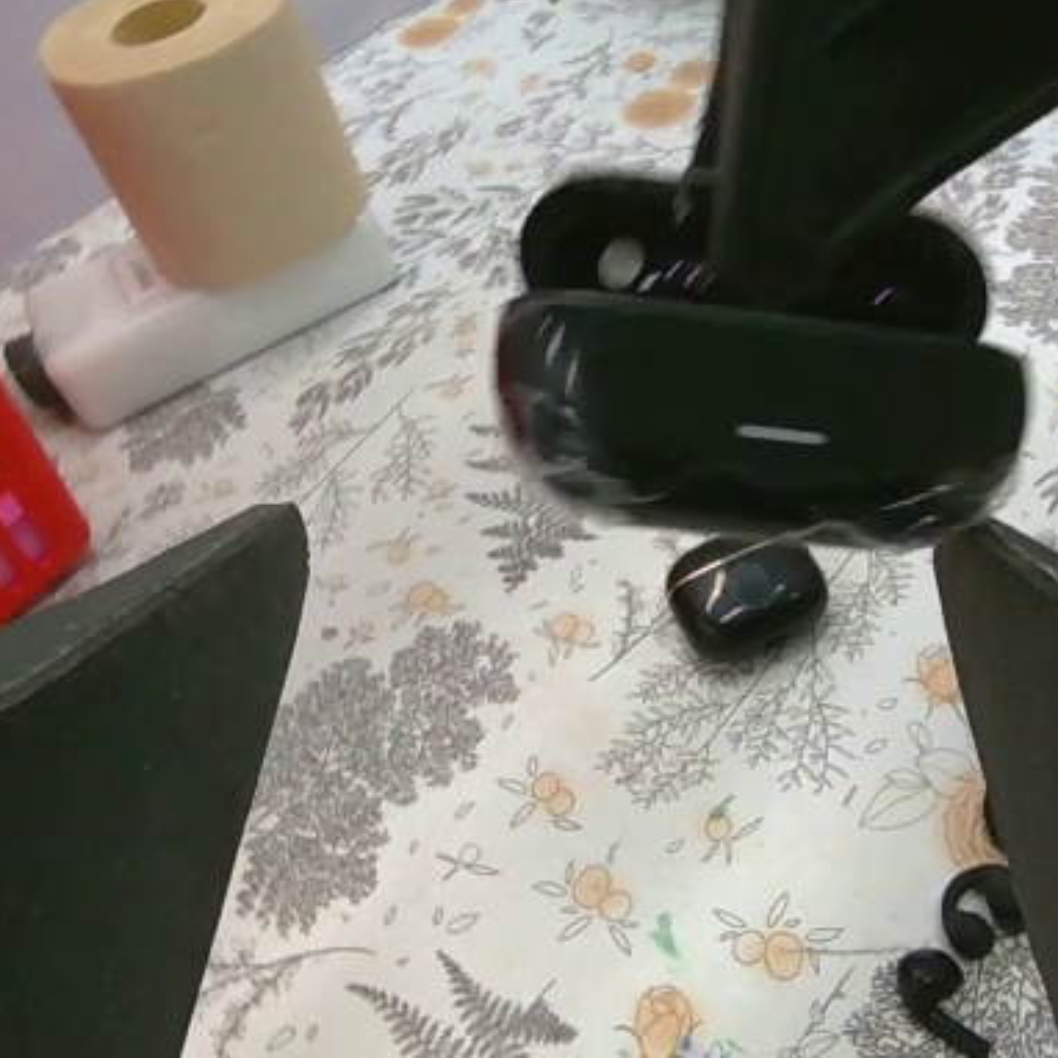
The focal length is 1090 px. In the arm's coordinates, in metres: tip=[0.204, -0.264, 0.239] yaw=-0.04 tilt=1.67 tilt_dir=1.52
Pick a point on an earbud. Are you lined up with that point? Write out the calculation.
Earbud: pixel (970, 934)
Going straight down, the gripper lands at: (621, 534)
Offset right in the image: about 0.071 m
Offset up in the image: about 0.016 m (measured in the arm's xy plane; from this camera angle, the point appears below the landing spot)
Image right, in the arm's axes = (cos(yaw), sin(yaw)) = (cos(-0.04), sin(-0.04)) = (0.999, -0.040)
Image up, in the arm's axes = (-sin(yaw), cos(yaw)) = (0.040, 0.999)
Move = offset right * image right + offset up * image up = 0.071 * (0.999, -0.040) + 0.016 * (0.040, 0.999) = (0.072, 0.013) m
New position = tip + move = (0.204, -0.264) + (0.072, 0.013) = (0.276, -0.251) m
Distance to move = sqrt(0.072^2 + 0.013^2) = 0.073 m
Lined up (within 0.02 m)? 0.073 >= 0.02, so no
